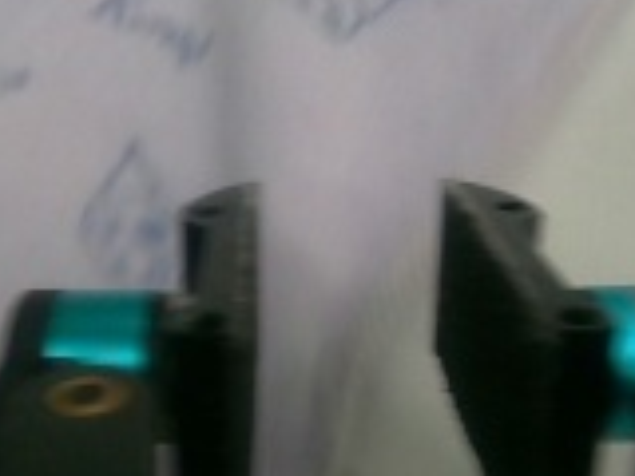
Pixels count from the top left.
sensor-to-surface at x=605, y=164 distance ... 14 centimeters
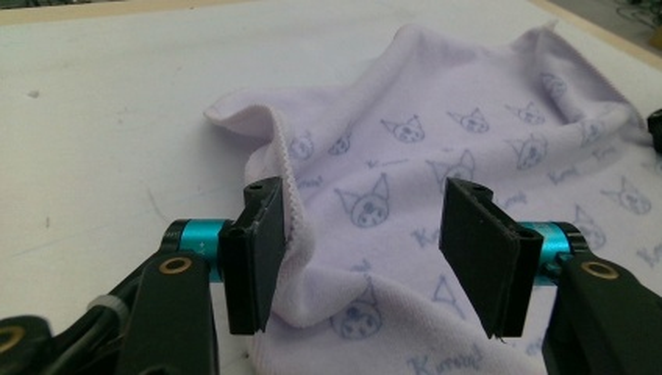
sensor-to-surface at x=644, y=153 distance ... 24 centimeters
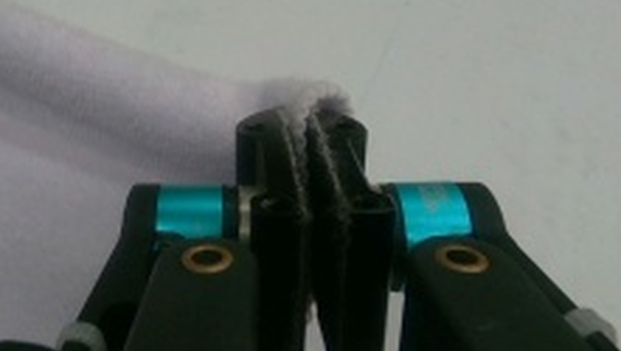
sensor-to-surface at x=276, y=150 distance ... 10 centimeters
